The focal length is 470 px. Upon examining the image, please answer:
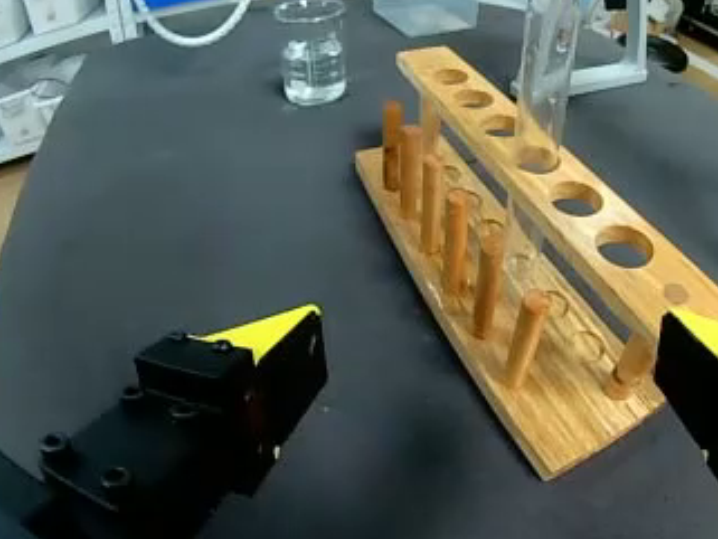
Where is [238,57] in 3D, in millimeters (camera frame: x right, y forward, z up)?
(-153, 504, 234)

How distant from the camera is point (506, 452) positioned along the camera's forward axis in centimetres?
18.9

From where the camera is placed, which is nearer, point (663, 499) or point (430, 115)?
point (663, 499)

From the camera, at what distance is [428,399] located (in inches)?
8.39

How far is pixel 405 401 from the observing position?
21.4 cm

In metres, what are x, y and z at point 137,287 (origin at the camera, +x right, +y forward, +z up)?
(-0.140, 0.274, -0.019)

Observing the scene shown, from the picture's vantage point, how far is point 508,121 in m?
0.216

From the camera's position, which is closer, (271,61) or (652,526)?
(652,526)

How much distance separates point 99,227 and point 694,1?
11.246 feet

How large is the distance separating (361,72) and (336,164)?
15.9 cm

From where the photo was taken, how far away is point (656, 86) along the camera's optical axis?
394mm

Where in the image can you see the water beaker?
(309, 54)

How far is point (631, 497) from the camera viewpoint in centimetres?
16.2

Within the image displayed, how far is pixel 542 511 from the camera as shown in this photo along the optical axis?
168 millimetres

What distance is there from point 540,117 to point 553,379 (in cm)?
11.5

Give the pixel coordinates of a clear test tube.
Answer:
[551,7]

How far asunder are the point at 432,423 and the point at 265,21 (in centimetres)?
58.0

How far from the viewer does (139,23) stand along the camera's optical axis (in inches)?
61.64

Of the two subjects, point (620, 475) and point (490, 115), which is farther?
point (490, 115)

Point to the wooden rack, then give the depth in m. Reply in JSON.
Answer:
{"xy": [531, 265], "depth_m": 0.213}
